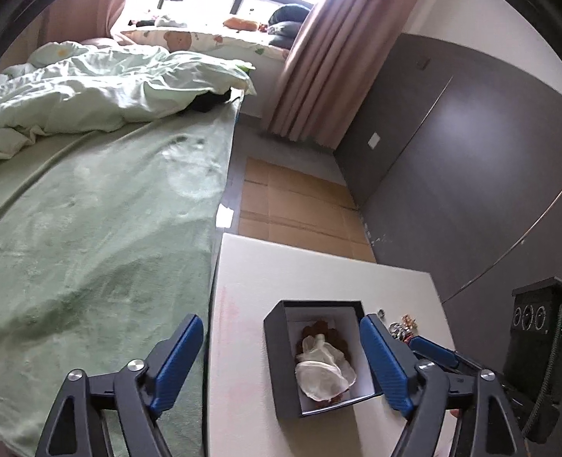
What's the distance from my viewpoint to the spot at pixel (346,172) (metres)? about 1.573 metres
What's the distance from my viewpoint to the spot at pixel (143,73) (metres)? about 0.620 metres
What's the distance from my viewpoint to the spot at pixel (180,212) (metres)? about 0.328 metres
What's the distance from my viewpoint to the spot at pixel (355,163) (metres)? about 1.483 metres
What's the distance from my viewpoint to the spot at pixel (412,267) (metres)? about 0.889 metres
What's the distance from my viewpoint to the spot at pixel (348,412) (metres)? about 0.210 metres
